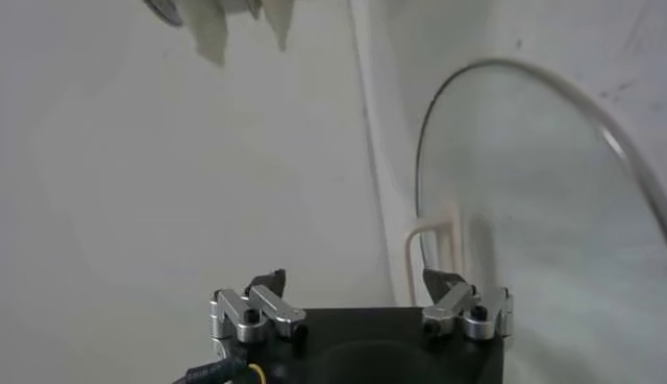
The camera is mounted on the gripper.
- What distance separates the cover at [521, 199] from the camera in inches? No need to be exact. Digits only.
= 8
- Say how far the cover at [521, 199] is from the surface at [536, 104]. Report lengths in inches. No need to be exact. Digits only.
= 2
- What distance separates the surface at [20, 274] from the surface at [602, 176] in inches? No need to be exact. Digits only.
= 31
- From the camera's point of view, is the surface at [20, 274] more than 10 inches away? Reply YES or NO.
= YES.
- Could you estimate how far the surface at [592, 324] is from the camera in inches? No need to be exact. Digits only.
= 7
- Is the surface at [445, 76] less than 7 inches from the camera? Reply YES or NO.
= NO.
- quick q: the surface at [602, 176] farther from cam than the surface at [536, 104]? Reply YES or NO.
= NO.
